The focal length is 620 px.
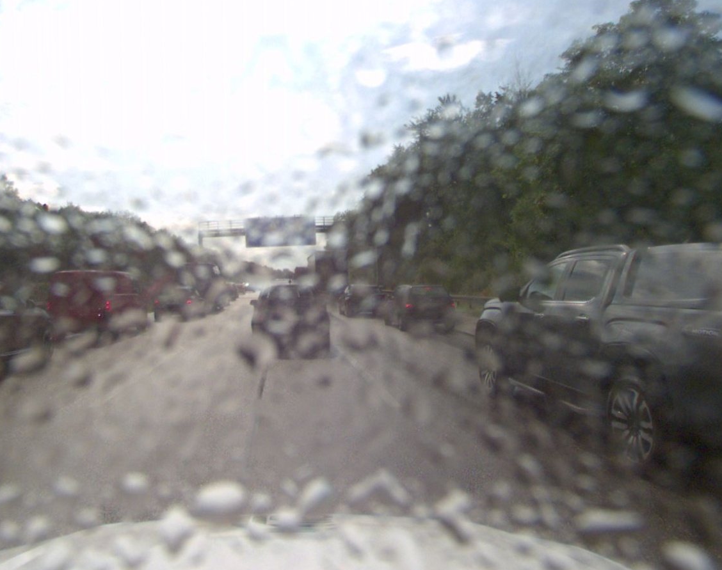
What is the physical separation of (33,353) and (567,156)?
23207mm

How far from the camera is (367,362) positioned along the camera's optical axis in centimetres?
1181

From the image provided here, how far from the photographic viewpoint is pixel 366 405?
761 centimetres

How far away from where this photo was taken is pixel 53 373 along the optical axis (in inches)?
394

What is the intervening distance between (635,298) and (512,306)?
2.25m

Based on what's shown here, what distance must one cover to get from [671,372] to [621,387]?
680 millimetres

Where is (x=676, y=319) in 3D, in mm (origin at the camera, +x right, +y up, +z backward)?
(2126, -231, -4637)

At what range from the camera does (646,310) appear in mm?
5132

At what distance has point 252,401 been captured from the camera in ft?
25.6

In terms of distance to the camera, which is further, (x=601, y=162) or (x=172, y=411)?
(x=601, y=162)

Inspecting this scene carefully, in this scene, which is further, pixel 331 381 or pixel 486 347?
pixel 331 381

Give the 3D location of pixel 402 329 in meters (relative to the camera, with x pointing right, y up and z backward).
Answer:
(1.12, -1.32, -18.95)

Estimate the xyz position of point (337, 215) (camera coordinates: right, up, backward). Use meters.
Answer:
(-3.01, 7.74, -70.09)

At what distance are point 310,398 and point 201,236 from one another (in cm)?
6369

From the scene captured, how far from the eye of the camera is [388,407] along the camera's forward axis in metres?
7.59

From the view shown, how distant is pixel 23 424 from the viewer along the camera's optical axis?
21.0 ft

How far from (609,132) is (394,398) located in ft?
85.9

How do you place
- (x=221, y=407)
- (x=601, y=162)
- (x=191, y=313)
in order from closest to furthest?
1. (x=221, y=407)
2. (x=191, y=313)
3. (x=601, y=162)

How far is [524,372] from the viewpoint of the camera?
745 cm

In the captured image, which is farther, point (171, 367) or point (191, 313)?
point (191, 313)

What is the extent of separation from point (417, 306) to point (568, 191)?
1269cm

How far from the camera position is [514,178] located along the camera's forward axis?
41.9 m

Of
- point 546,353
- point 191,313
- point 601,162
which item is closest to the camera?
point 546,353
